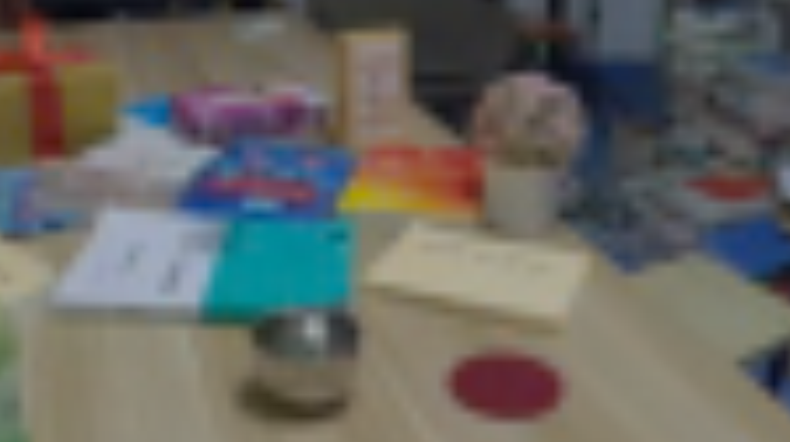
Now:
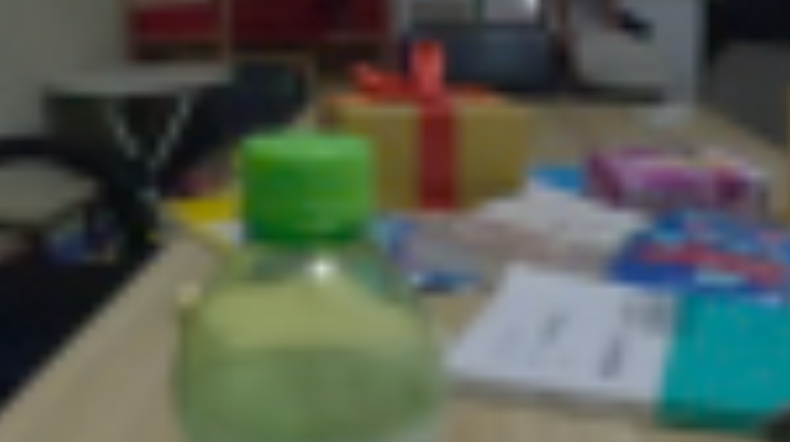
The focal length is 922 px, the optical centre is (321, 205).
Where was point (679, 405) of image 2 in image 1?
[219, 309]
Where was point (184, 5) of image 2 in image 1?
out of view
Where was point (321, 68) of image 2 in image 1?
out of view
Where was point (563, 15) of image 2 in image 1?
out of view
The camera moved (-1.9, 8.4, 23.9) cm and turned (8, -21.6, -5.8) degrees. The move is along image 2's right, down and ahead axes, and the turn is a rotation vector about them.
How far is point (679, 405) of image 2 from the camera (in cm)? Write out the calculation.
Same point in image 1: (219, 309)
Lens distortion: too large to triangulate
Estimated depth ~ 49.3 cm
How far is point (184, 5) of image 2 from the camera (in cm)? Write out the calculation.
Same point in image 1: out of view, so can't triangulate
Estimated depth ~ 327.3 cm
